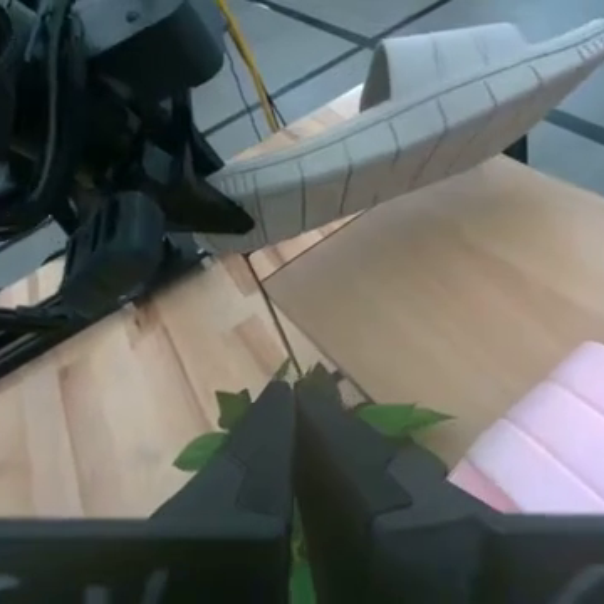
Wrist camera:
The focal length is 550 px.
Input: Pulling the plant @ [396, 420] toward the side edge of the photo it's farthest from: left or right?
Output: Left
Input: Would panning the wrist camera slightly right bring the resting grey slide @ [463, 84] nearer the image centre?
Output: Yes
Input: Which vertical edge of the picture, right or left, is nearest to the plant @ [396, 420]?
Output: Right
